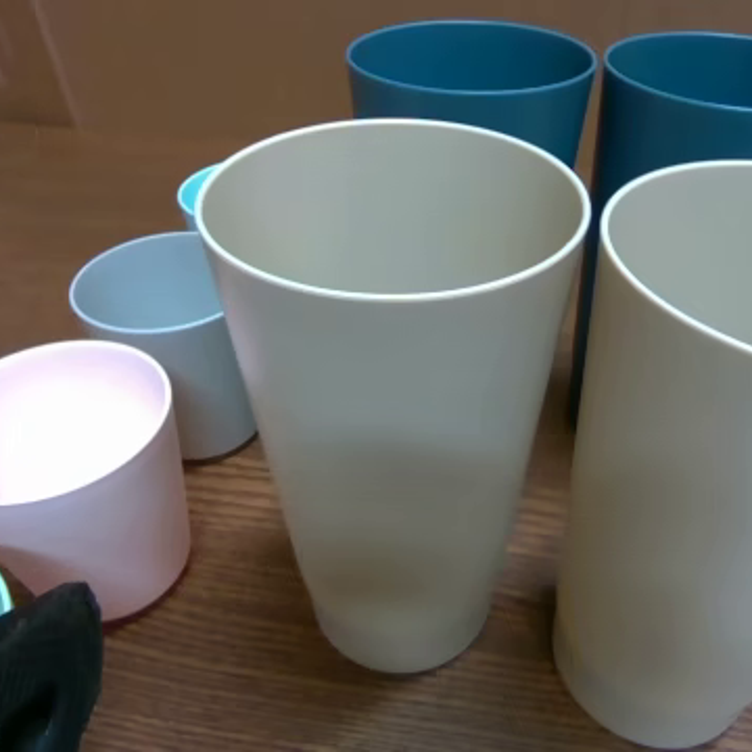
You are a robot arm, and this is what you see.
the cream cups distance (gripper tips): 5 centimeters
